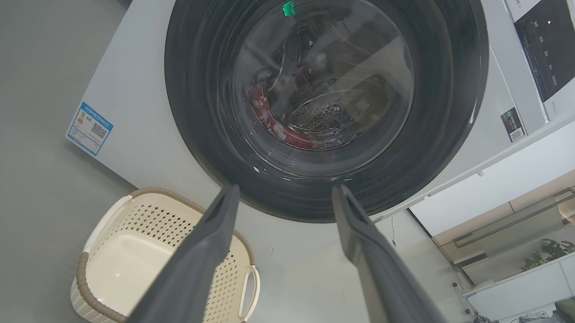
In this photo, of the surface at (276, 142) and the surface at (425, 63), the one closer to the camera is the surface at (425, 63).
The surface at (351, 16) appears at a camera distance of 33 centimetres.
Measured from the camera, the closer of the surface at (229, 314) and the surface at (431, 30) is the surface at (431, 30).
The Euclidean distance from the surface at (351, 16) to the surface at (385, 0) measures 5 centimetres.
